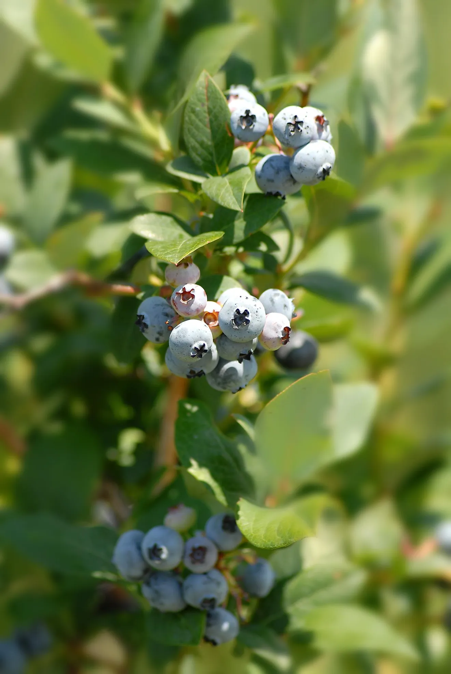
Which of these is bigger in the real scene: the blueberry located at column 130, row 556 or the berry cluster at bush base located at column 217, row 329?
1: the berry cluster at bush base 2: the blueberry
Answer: 1
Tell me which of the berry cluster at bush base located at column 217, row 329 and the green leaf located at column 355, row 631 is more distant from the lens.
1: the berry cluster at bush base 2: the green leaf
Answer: 2
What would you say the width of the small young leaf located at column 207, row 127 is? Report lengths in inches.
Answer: 0.5 inches.
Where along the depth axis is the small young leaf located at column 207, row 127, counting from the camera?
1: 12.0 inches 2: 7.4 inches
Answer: 1
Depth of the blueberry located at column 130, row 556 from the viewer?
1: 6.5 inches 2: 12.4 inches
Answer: 2
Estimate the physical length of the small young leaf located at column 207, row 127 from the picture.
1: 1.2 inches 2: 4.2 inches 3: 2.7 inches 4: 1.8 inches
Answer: 1
